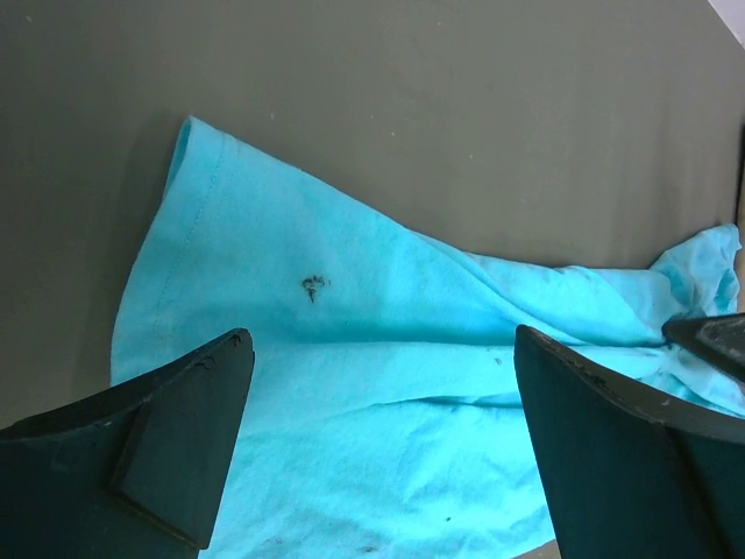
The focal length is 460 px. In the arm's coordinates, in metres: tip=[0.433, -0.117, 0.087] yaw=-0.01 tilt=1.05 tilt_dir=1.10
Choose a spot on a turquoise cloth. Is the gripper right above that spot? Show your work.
Turquoise cloth: at (384, 445)
Where the gripper would land: (301, 327)
Gap right in the image: about 0.050 m
Gap up in the image: about -0.063 m
Image right, in the arm's axes = (cos(yaw), sin(yaw)) = (cos(-0.01), sin(-0.01)) = (1.000, -0.010)
Image up, in the arm's axes = (-sin(yaw), cos(yaw)) = (0.010, 1.000)
Move = gap right * image right + gap up * image up = 0.050 * (1.000, -0.010) + (-0.063) * (0.010, 1.000) = (0.049, -0.064) m
Target = tip + move = (0.433, -0.117) + (0.049, -0.064) = (0.482, -0.181) m
Length of the move = sqrt(0.049^2 + (-0.064)^2) = 0.081 m
Lined up (within 0.02 m)? 0.081 >= 0.02, so no
